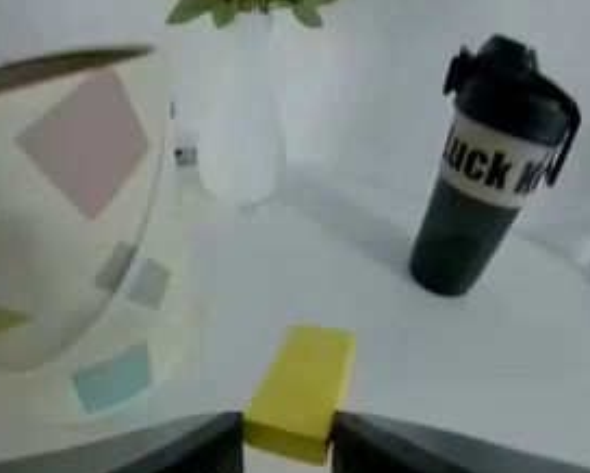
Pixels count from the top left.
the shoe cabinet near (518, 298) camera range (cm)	Not in view.
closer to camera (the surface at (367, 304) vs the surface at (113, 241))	surface at (113, 241)
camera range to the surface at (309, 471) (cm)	17
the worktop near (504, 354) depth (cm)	24
